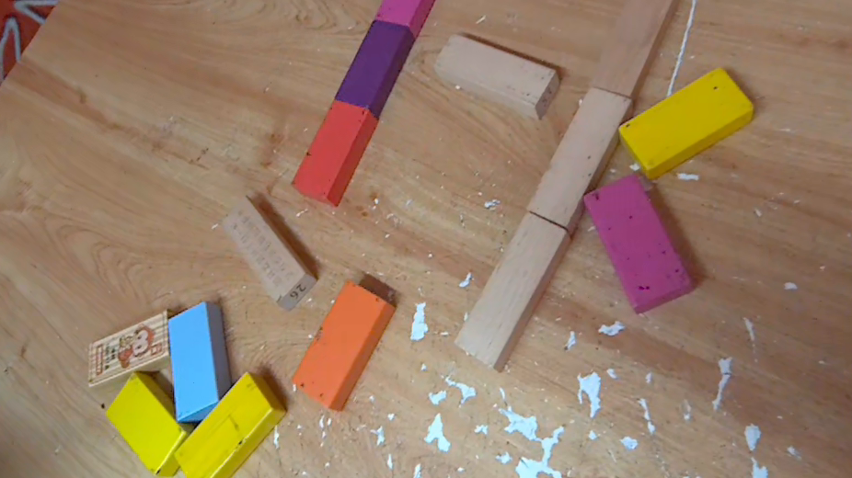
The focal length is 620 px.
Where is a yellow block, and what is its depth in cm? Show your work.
Pixel: (695, 118)
Edge pixels: (633, 155), (740, 91)
Apparent size = √((740 - 633)² + (155 - 91)²) = 125 px
Actual size ≈ 6.1 cm
Distance = focal length × actual size / apparent size = 620 × 6.1 / 125 = 30.3 cm
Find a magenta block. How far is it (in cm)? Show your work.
Pixel: (639, 248)
Edge pixels: (608, 184), (666, 301)
Apparent size = √((666 - 608)² + (301 - 184)²) = 131 px
Actual size ≈ 6.2 cm
Distance = focal length × actual size / apparent size = 620 × 6.2 / 131 = 29.3 cm
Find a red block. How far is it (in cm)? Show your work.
Pixel: (327, 168)
Edge pixels: (313, 198), (358, 107)
Apparent size = √((358 - 313)² + (198 - 107)²) = 102 px
Actual size ≈ 6.1 cm
Distance = focal length × actual size / apparent size = 620 × 6.1 / 102 = 37.1 cm
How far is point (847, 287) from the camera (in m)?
0.277
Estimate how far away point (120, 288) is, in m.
0.426
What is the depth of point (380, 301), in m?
0.340
